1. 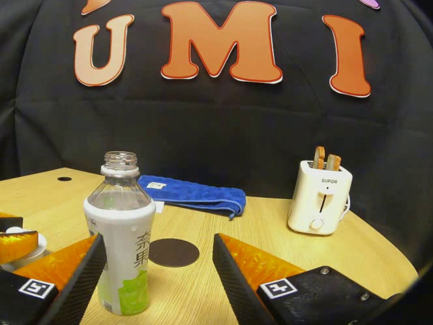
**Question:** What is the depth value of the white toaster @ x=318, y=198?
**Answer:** About 42.0 centimetres

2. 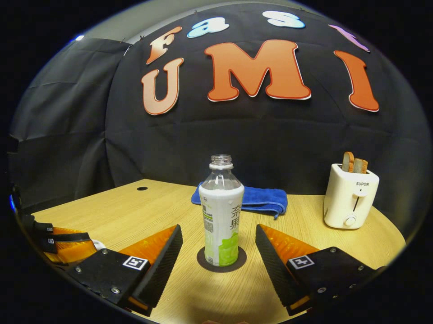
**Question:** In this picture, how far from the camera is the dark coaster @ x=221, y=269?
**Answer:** About 18.7 centimetres

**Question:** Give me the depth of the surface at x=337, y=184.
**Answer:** About 25.4 centimetres

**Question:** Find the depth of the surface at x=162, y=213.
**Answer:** About 39.0 centimetres

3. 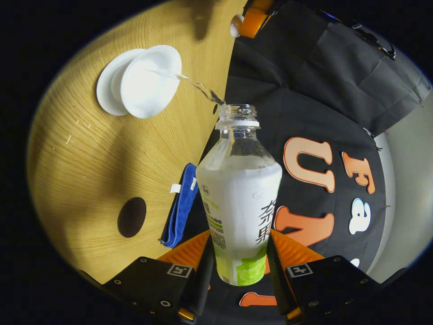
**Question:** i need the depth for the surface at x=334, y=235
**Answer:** About 43.6 centimetres

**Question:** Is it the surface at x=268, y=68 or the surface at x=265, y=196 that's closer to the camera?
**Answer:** The surface at x=265, y=196

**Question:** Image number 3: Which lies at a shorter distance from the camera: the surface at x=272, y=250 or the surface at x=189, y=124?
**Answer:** The surface at x=272, y=250

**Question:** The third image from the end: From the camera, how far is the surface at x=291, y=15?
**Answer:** About 48.5 centimetres

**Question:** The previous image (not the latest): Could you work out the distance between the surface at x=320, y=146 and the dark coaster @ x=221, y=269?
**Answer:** About 48.1 centimetres

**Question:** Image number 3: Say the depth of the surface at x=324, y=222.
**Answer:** About 46.8 centimetres

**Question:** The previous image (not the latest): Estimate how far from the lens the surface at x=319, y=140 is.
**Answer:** About 38.9 centimetres

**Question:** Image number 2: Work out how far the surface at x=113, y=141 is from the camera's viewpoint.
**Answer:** About 75.0 centimetres

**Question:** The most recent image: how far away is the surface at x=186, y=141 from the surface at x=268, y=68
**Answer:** About 66.8 centimetres

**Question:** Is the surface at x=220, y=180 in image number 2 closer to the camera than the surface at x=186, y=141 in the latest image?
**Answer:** Yes

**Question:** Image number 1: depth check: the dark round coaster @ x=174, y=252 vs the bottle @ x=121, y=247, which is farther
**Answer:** The dark round coaster

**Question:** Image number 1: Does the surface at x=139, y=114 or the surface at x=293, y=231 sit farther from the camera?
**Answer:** The surface at x=139, y=114

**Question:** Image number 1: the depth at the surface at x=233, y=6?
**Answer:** About 50.3 centimetres

